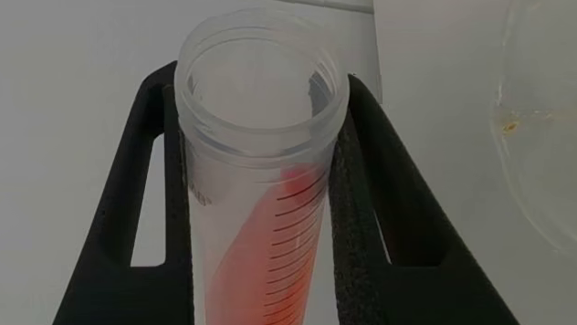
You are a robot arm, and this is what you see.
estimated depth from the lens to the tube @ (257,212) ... 118 mm
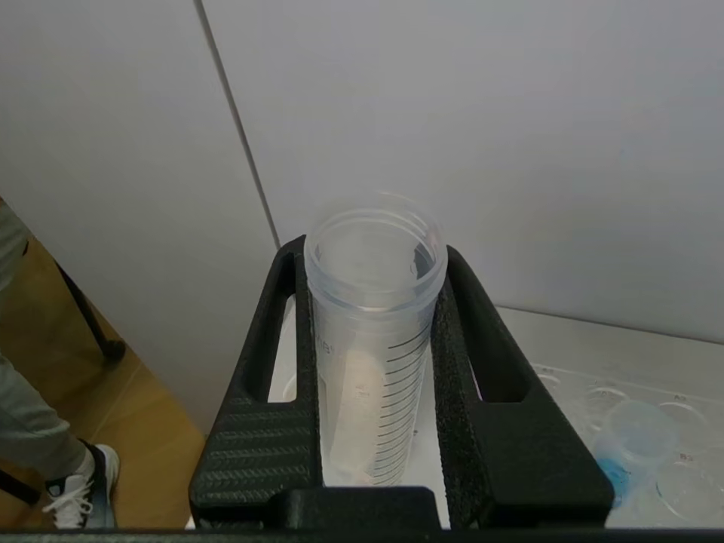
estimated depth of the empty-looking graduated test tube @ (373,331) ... 111 mm
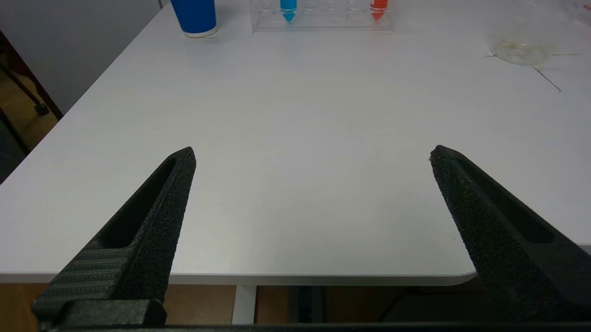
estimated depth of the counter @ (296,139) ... 339 mm
